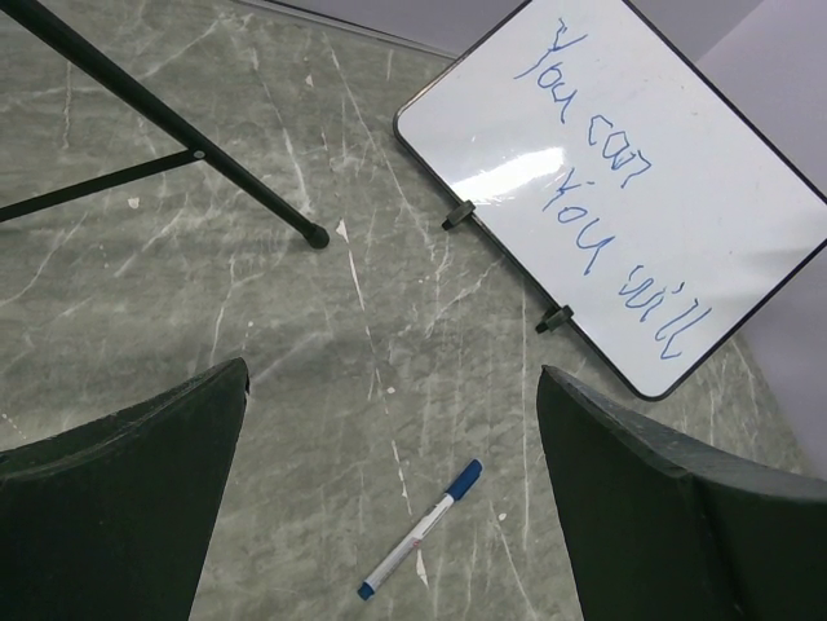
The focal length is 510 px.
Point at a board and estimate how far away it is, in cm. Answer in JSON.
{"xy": [648, 207], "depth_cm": 53.9}
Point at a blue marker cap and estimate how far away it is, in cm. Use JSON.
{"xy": [467, 479], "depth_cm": 41.8}
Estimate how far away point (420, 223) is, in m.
0.534
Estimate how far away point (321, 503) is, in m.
0.366
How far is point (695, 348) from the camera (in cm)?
52.6
